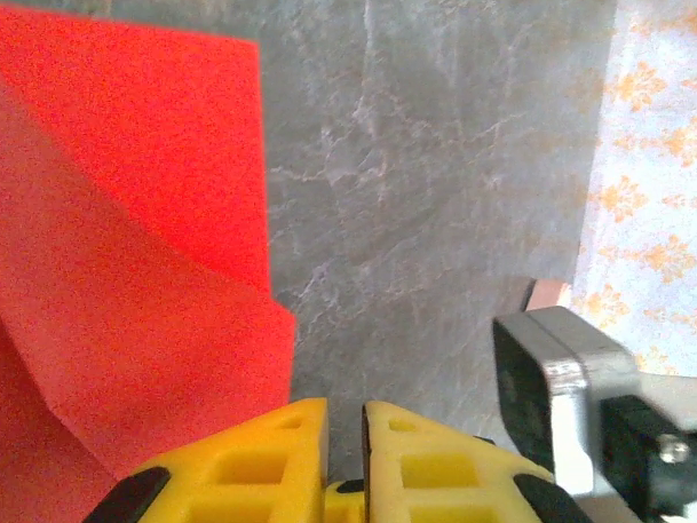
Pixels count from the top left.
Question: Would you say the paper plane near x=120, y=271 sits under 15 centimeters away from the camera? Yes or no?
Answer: yes

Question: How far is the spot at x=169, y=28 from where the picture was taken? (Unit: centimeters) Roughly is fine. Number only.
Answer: 9

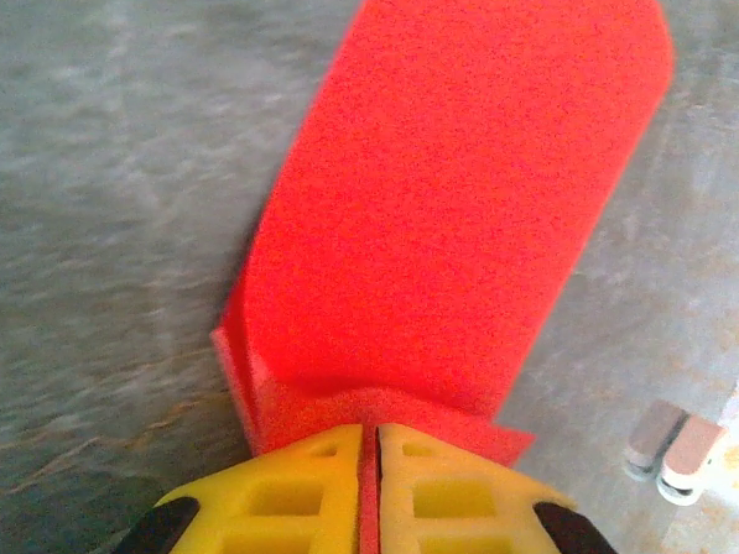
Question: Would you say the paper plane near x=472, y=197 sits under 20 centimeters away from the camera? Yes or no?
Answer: yes

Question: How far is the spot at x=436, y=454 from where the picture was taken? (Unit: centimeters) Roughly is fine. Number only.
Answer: 8

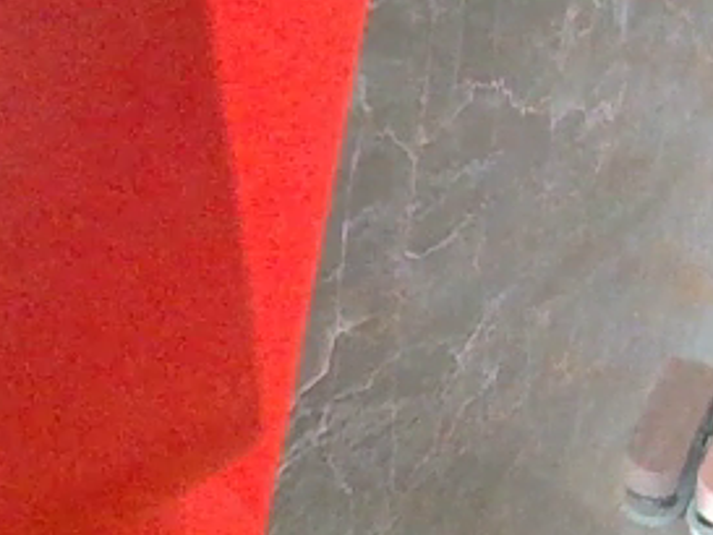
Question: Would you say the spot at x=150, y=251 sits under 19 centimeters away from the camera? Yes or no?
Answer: yes

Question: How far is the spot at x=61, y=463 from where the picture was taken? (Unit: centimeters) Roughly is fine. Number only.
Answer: 7

